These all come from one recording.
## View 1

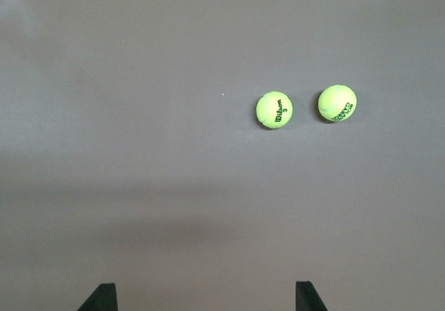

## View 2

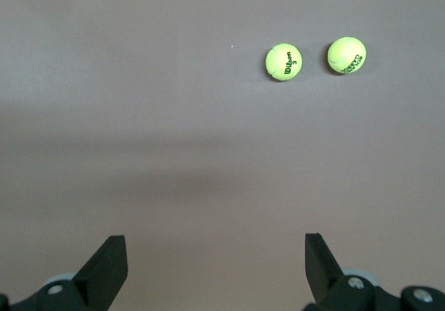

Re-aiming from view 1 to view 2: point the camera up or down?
down
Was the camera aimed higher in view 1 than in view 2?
yes
